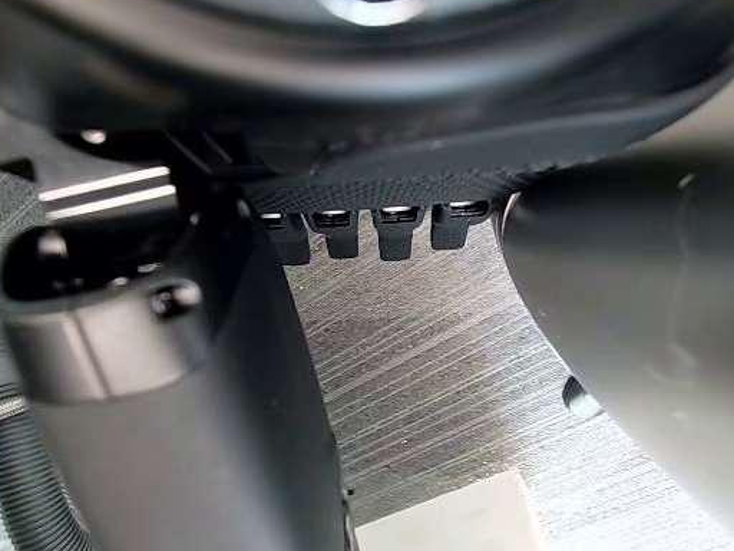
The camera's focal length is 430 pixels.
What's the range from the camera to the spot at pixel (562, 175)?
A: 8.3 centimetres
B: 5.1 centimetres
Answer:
A
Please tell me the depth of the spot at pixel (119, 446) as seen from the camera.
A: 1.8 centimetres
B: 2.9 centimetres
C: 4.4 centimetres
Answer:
C
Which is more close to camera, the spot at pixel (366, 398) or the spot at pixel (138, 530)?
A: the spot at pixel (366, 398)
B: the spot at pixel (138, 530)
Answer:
B
